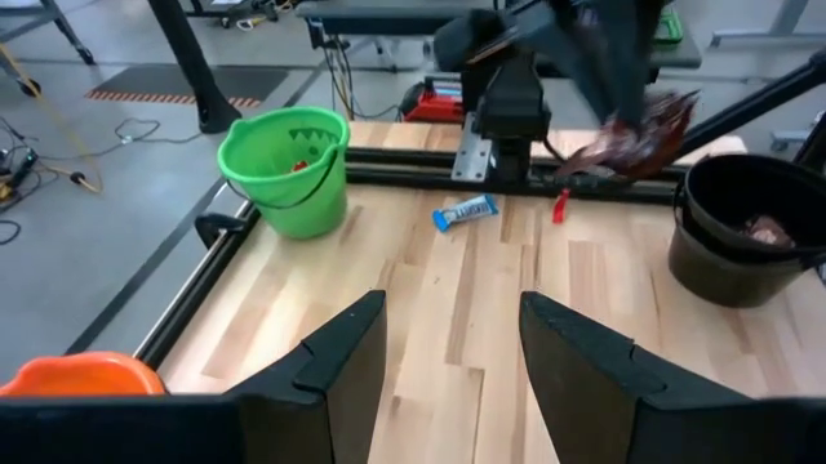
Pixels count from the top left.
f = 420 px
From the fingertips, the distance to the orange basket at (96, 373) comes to 361 millimeters.
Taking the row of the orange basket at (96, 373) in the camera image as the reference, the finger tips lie above it.
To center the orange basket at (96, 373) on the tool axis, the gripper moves 269 millimeters left and 162 millimeters down.
